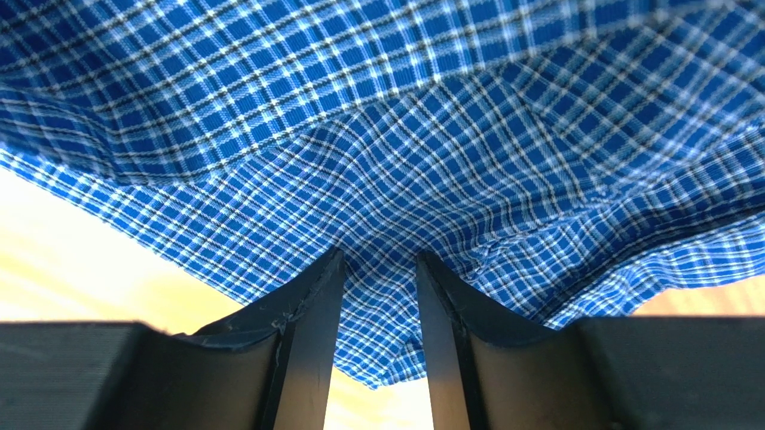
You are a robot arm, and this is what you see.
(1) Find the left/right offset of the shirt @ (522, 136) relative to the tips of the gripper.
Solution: Right 4.9 cm
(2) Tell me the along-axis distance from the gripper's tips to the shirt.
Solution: 2.0 cm
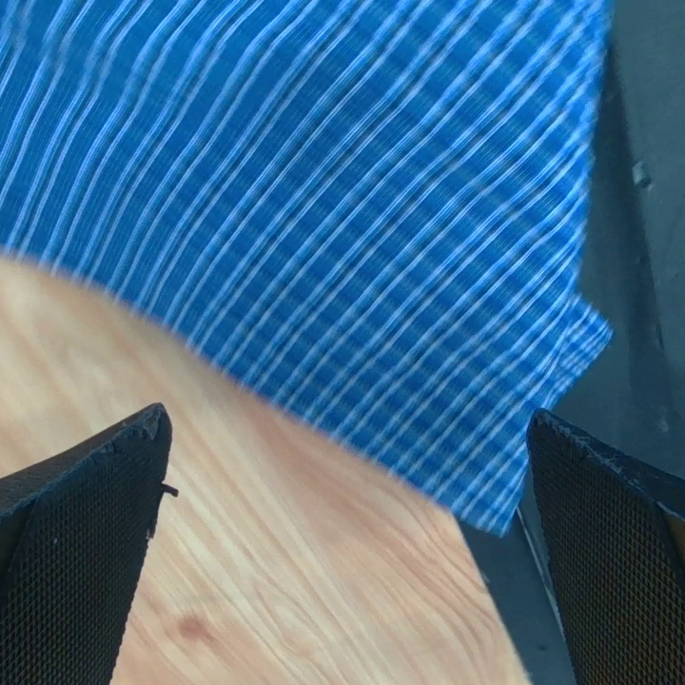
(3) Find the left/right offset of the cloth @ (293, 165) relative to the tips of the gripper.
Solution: Left 1.4 cm
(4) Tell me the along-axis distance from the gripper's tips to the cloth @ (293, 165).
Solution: 5.4 cm
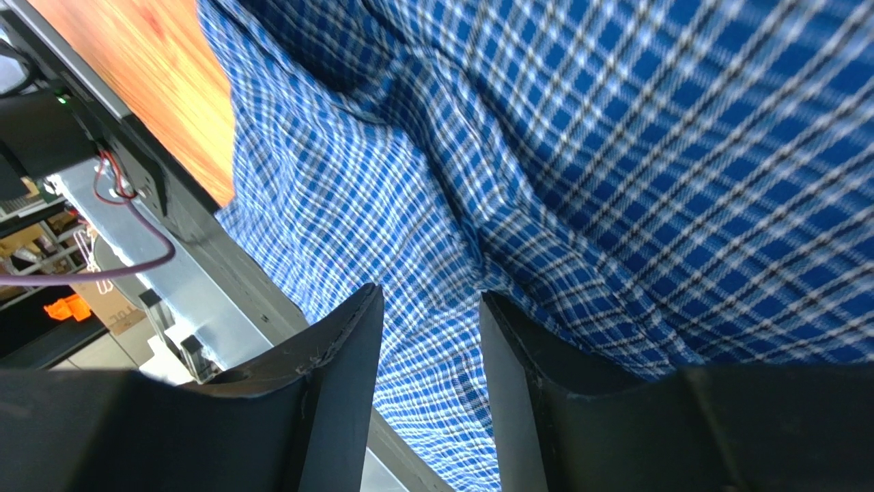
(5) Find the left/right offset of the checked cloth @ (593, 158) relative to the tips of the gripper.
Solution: Right 3.4 cm
